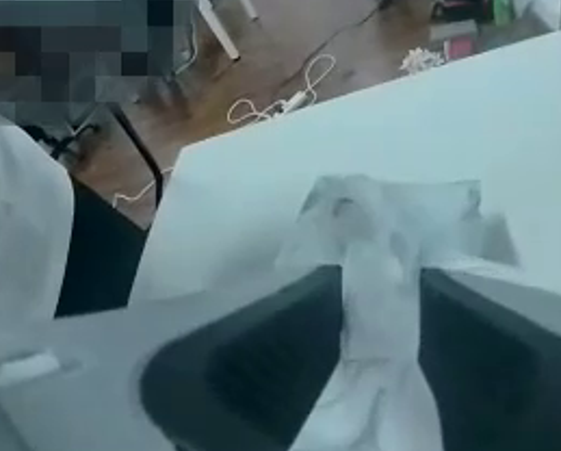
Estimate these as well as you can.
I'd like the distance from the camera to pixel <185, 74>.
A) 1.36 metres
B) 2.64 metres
B
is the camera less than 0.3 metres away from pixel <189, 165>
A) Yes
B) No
B
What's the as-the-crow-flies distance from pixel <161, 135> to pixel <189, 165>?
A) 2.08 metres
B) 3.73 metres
A
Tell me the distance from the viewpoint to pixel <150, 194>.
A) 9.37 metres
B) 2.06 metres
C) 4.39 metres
B
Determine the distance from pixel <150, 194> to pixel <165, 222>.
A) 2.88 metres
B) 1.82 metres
B
